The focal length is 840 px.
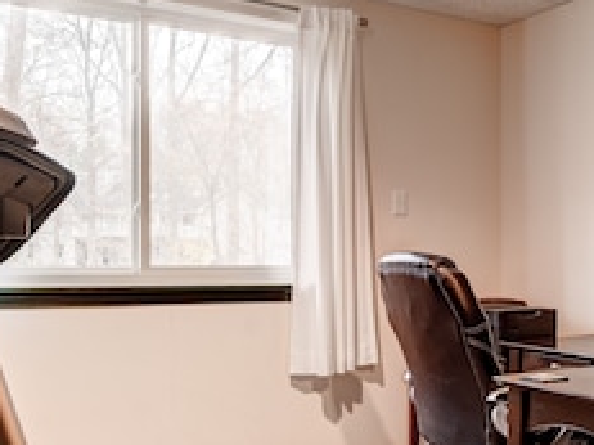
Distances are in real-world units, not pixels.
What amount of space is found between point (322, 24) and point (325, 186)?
73cm

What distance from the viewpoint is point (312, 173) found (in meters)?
3.77

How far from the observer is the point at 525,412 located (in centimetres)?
223

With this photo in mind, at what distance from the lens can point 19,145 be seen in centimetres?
167

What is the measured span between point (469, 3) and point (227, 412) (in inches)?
86.9

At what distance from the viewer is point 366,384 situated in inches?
156

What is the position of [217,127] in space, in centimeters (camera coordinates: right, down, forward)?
(-32, -40, 378)

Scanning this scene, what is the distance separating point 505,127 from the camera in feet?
14.2

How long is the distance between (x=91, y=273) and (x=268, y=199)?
81 centimetres

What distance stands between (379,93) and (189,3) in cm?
94

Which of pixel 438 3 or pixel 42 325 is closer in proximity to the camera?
pixel 42 325

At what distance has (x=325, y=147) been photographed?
380 centimetres

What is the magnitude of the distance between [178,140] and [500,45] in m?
1.78

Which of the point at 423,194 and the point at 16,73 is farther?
the point at 423,194

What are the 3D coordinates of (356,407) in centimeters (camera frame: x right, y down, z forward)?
(29, 87, 393)

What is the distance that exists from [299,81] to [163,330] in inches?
48.4

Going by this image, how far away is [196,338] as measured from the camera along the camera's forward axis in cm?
365

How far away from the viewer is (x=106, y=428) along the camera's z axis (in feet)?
11.4

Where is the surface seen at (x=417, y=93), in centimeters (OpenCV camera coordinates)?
(61, -63, 414)

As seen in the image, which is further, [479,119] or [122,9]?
[479,119]

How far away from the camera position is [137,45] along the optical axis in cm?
366
